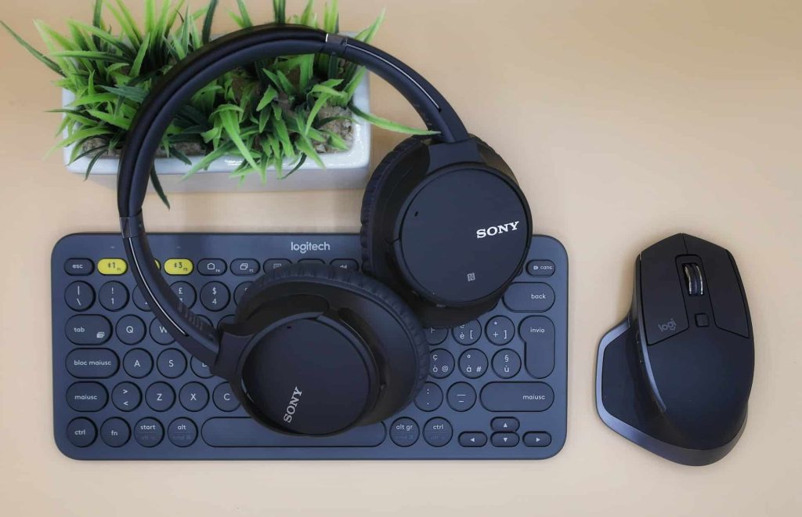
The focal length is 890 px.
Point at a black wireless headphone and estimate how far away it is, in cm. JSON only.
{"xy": [326, 308], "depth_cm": 43.7}
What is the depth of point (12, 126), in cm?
51.7
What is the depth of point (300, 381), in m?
0.443
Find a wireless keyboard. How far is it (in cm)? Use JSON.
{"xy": [204, 413], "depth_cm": 51.1}
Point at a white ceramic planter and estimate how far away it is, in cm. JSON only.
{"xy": [223, 168], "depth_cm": 45.1}
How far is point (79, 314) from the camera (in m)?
0.508
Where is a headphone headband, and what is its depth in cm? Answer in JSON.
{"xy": [196, 80], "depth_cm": 39.9}
